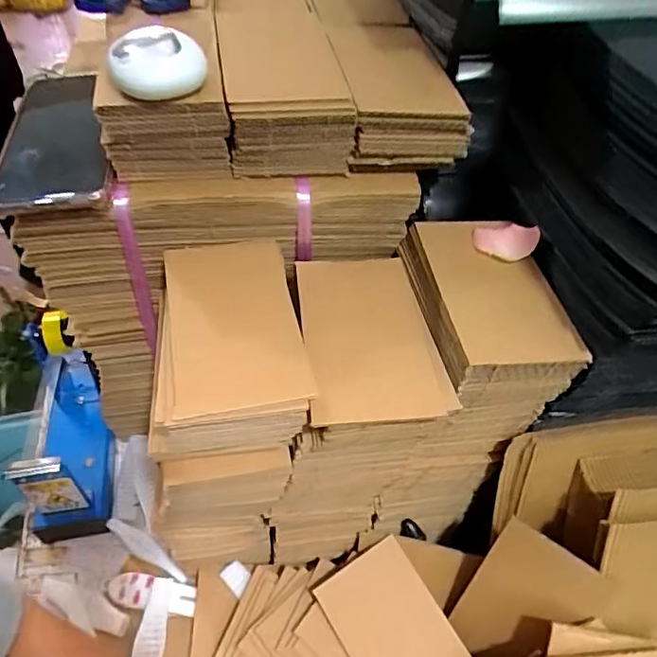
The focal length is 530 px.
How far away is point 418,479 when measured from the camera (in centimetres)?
39.2

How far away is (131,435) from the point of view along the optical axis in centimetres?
55.6

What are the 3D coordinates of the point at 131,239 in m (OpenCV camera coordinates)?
(-0.139, -0.062, 0.374)

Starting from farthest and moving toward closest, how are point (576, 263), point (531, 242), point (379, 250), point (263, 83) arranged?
point (379, 250) → point (531, 242) → point (576, 263) → point (263, 83)

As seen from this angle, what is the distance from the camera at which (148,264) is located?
0.392 m

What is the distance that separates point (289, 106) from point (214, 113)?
45 millimetres

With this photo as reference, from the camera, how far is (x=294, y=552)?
449mm

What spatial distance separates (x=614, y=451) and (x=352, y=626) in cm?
23.5

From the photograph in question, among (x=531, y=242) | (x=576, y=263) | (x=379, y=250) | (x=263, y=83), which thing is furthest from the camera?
(x=379, y=250)

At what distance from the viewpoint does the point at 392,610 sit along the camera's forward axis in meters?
0.412

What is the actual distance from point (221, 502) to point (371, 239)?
0.723 ft

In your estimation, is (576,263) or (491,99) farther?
(491,99)

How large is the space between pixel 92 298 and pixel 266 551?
9.96 inches

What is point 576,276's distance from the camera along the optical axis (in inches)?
13.59

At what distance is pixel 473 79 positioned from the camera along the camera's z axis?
1.380 ft

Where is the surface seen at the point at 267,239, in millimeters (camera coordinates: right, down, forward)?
(-45, -66, 394)

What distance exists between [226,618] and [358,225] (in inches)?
13.07

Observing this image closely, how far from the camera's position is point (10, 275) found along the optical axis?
6.665 feet

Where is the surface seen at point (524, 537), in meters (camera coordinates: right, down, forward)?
(0.134, 0.142, 0.362)

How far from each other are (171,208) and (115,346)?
0.493 ft

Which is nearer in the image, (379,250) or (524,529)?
(524,529)

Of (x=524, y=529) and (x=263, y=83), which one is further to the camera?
(x=524, y=529)

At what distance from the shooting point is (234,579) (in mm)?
449
